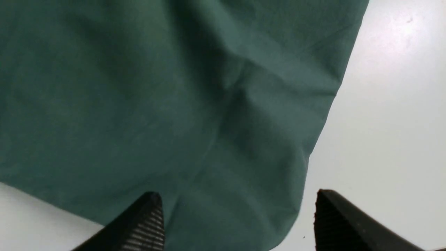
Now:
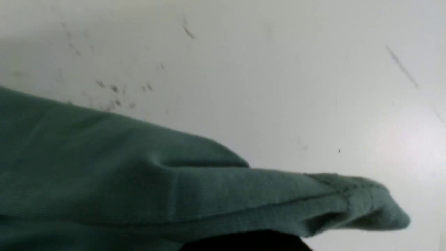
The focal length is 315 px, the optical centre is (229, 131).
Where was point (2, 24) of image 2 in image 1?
out of view
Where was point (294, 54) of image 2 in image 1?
out of view
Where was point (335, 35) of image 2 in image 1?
out of view
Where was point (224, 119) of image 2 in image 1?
out of view
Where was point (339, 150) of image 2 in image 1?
out of view
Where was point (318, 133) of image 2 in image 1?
out of view
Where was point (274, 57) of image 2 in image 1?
out of view
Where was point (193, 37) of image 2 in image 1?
out of view
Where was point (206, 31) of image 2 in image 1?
out of view
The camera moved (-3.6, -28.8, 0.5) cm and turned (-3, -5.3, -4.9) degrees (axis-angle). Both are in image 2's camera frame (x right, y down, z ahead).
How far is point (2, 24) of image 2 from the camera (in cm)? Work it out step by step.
Match in image 1: out of view, so can't triangulate
Depth by eye: about 22.5 cm
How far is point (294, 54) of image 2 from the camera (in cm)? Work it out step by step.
Match in image 1: out of view, so can't triangulate
Depth by eye: about 23.9 cm
